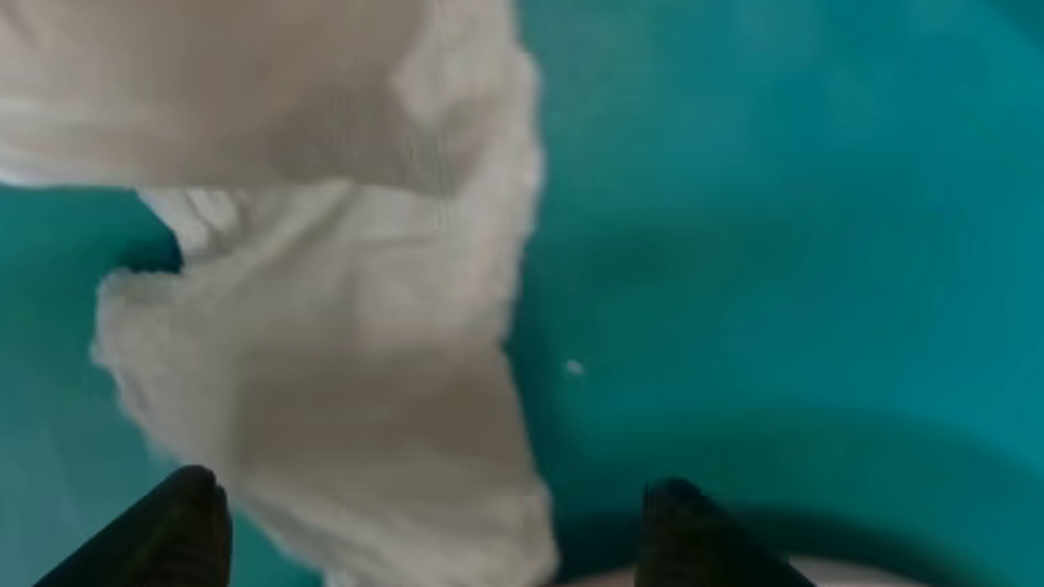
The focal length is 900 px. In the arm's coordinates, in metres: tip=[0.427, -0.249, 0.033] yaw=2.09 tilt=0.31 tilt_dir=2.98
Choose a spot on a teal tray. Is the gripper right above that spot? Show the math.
Teal tray: at (923, 264)
Spot straight below the gripper: (419, 483)
Offset right in the picture: about 0.085 m
Offset up in the picture: about 0.014 m
Picture right, in the arm's axes = (cos(yaw), sin(yaw)) = (cos(2.09), sin(2.09)) = (-0.496, 0.868)
Picture up, in the arm's axes = (-sin(yaw), cos(yaw)) = (-0.868, -0.496)
Move = offset right * picture right + offset up * picture up = 0.085 * (-0.496, 0.868) + 0.014 * (-0.868, -0.496) = (-0.054, 0.067) m
New position = tip + move = (0.427, -0.249) + (-0.054, 0.067) = (0.373, -0.182) m
Length of the move = sqrt((-0.054)^2 + 0.067^2) = 0.086 m
Lined up (within 0.02 m)? 0.086 >= 0.02, so no
